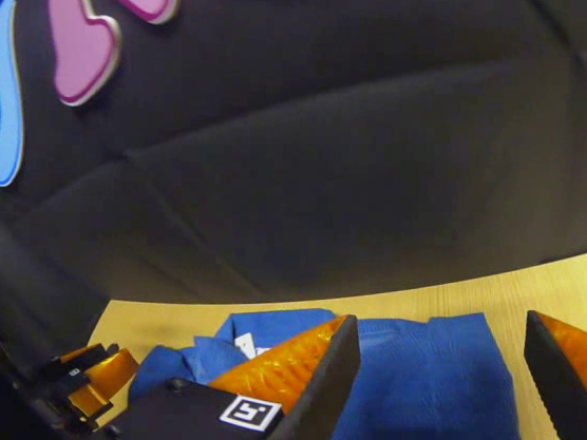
The difference in camera distance, the spot at pixel 332,290 minus the spot at pixel 479,312, is 10.8 cm.
Compared with the spot at pixel 582,41, the spot at pixel 165,273 is farther from the lens by 33.5 cm.
The distance from the camera to the spot at pixel 232,189 is 28.5 cm.
The spot at pixel 403,292 is at a depth of 33.9 cm.
The spot at pixel 252,32 sits 17.7 cm from the camera.
The distance separating the spot at pixel 252,32 and the spot at pixel 479,312 is roughly 31.1 cm.
